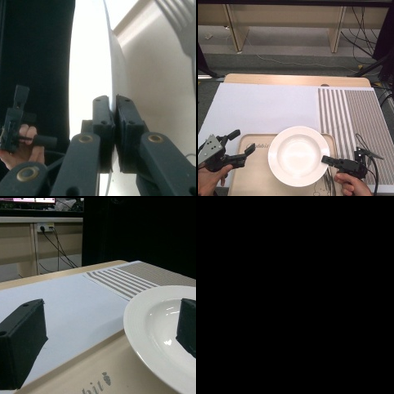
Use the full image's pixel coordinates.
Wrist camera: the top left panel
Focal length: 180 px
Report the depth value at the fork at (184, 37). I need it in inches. Its depth is about 6.2 in.
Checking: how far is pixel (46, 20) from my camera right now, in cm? 130.2 cm, roughly.
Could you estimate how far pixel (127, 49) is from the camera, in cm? 25.0 cm.
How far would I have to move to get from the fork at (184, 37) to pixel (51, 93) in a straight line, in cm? Best guess: 101.8 cm.
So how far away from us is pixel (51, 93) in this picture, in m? Estimated at 1.108 m.
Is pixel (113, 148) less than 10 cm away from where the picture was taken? Yes
